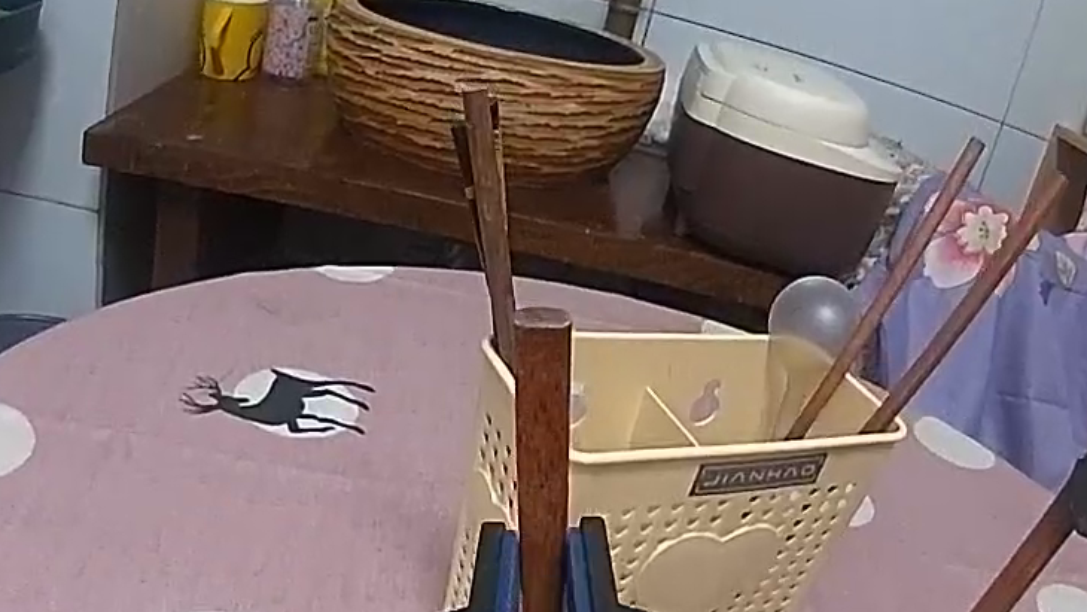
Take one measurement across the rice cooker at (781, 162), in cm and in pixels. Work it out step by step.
Actual size ~ 23.2 cm
Edges: (672, 128), (892, 198)
Size in the image = sqrt((892 - 672)**2 + (198 - 128)**2) = 231 px
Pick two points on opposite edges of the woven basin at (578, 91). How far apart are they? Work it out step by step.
Actual size ~ 34.7 cm
Edges: (326, 58), (646, 122)
Size in the image = sqrt((646 - 326)**2 + (122 - 58)**2) = 326 px
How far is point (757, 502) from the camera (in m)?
0.29
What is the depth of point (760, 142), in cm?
82.9
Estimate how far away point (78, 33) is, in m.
0.85
